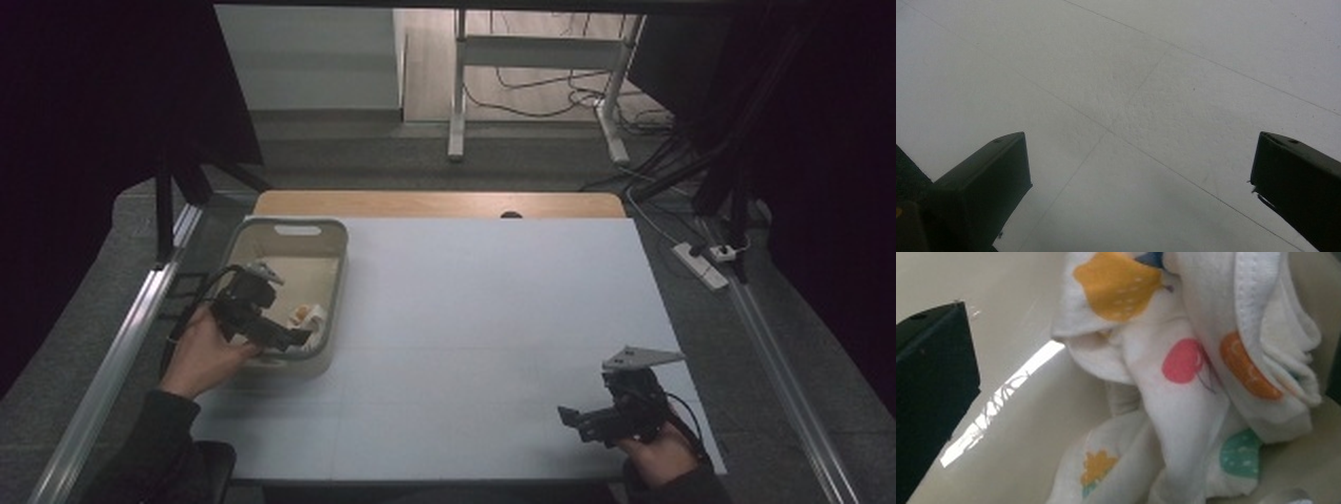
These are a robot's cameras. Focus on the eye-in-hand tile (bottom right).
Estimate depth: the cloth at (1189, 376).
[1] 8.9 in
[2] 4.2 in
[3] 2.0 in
2
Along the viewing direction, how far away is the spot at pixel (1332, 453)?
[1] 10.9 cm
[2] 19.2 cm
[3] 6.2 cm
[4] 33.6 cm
1
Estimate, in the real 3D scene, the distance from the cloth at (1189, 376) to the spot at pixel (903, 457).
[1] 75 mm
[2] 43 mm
1
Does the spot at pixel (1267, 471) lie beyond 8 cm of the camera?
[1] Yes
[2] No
1
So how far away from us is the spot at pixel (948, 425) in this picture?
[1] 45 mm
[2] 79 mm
2
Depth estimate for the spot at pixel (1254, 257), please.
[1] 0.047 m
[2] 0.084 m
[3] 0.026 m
2
